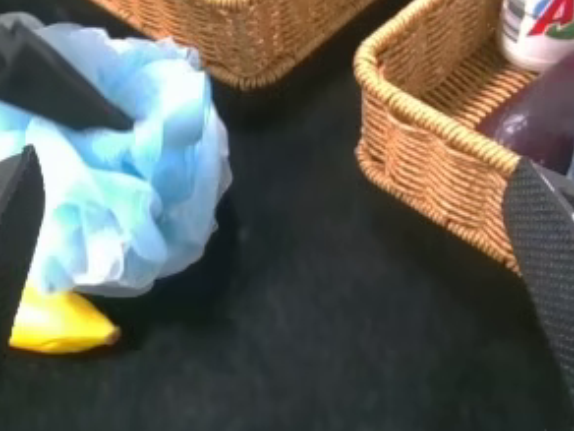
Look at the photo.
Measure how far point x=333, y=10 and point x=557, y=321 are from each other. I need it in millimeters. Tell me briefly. The distance separating point x=333, y=10 and point x=557, y=321 is roughly 334 millimetres.
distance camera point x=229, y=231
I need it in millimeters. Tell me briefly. The distance from the camera to point x=229, y=231 is 340 millimetres.
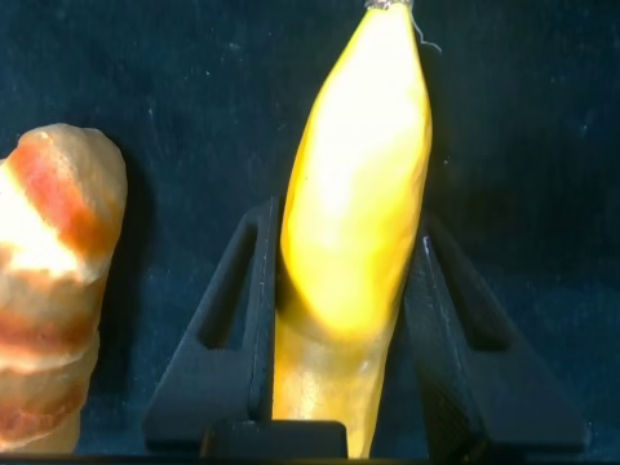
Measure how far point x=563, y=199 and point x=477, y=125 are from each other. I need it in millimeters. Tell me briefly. The distance separating point x=563, y=199 and point x=477, y=125 is roughly 34 millimetres.
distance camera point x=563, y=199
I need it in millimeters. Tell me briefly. The distance from the camera to point x=563, y=199 is 118 millimetres.
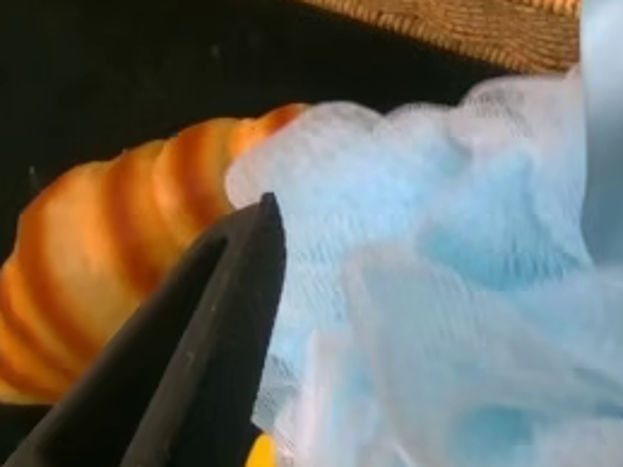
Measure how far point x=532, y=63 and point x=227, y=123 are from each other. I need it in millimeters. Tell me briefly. The distance separating point x=532, y=63 and point x=227, y=123 is roughly 101 millimetres.
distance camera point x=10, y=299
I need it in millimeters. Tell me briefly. The distance from the camera to point x=10, y=299 is 275 millimetres.
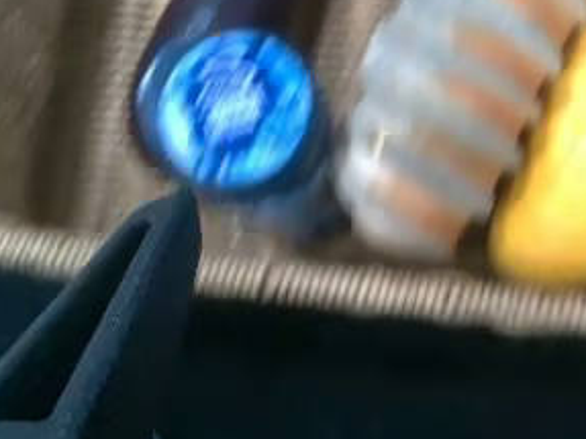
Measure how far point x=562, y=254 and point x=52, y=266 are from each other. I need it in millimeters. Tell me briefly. The distance separating point x=562, y=254 and point x=52, y=266 is roughly 161 millimetres.
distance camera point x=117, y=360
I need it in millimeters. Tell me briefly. The distance from the camera to point x=117, y=360 is 103 millimetres.
